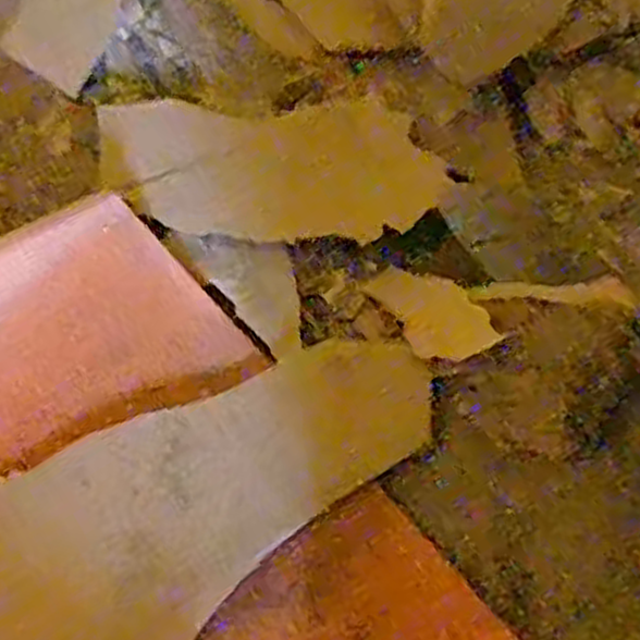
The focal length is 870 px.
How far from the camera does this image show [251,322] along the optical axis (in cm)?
52.4

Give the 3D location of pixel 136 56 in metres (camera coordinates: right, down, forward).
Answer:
(-0.118, -0.170, 0.546)

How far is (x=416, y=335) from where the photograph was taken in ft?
1.70

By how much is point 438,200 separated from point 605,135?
122mm

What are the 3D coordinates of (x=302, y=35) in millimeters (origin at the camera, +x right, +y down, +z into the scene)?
(-12, -181, 541)

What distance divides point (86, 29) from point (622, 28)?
34.3cm

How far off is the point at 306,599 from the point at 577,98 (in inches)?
13.75

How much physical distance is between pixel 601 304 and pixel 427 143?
140 millimetres

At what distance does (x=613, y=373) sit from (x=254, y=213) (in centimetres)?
22.7

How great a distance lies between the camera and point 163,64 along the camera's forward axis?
1.790 ft

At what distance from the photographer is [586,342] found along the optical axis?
498 millimetres

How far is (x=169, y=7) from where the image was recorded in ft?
1.80

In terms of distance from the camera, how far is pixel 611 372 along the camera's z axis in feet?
1.63

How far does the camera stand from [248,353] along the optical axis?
1.715ft

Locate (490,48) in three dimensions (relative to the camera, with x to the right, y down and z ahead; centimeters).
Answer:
(10.6, -17.0, 53.6)

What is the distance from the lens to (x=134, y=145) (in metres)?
0.53

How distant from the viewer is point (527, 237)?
0.52m

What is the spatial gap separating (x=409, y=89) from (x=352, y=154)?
0.05 metres
